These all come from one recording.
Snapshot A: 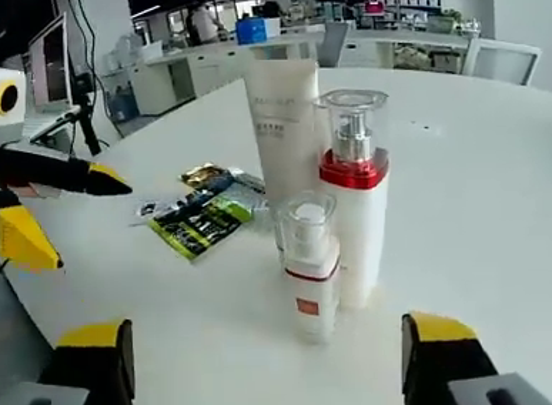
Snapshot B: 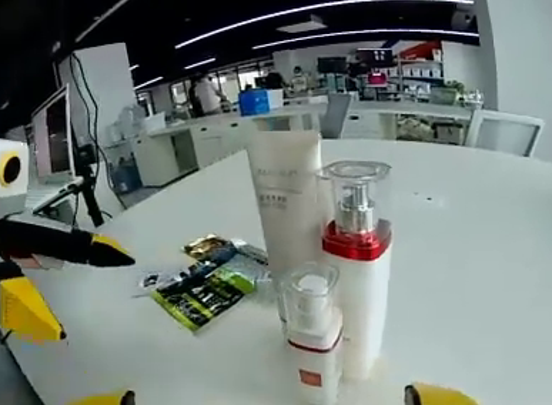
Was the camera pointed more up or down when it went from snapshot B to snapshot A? down
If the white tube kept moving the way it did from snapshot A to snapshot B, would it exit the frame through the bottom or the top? the bottom
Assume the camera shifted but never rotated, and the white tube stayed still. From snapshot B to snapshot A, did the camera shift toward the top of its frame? no
